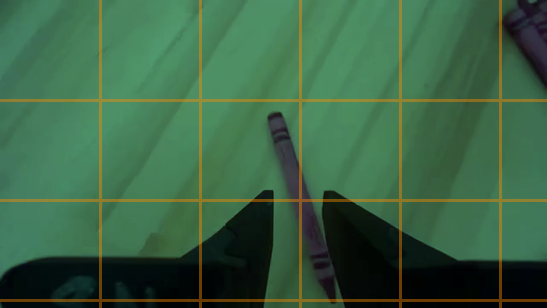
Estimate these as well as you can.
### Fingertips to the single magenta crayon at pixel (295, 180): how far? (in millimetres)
Approximately 21 mm.

